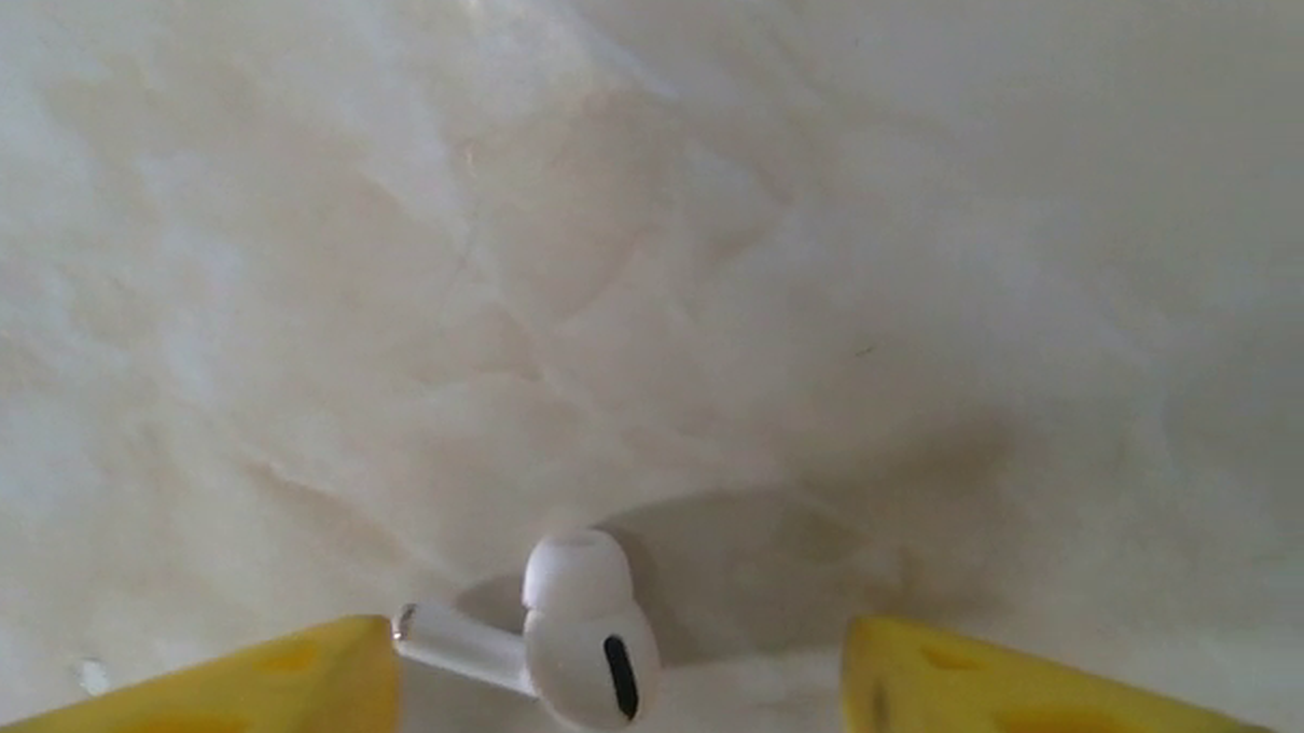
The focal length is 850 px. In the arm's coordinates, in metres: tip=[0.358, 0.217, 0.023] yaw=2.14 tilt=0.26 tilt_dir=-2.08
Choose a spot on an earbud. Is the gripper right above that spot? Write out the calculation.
Earbud: pixel (574, 632)
Going straight down, the gripper lands at: (625, 633)
Offset right in the picture: about -0.005 m
Offset up in the picture: about 0.000 m
Picture right, in the arm's axes = (cos(yaw), sin(yaw)) = (cos(2.14), sin(2.14)) = (-0.539, 0.842)
Picture up, in the arm's axes = (-sin(yaw), cos(yaw)) = (-0.842, -0.539)
Move = offset right * picture right + offset up * picture up = -0.005 * (-0.539, 0.842) + 0.000 * (-0.842, -0.539) = (0.003, -0.004) m
Goal = tip + move = (0.358, 0.217) + (0.003, -0.004) = (0.361, 0.213) m
Length of the move = sqrt(0.003^2 + (-0.004)^2) = 0.005 m
Lined up (within 0.02 m)? 0.005 < 0.02, so yes
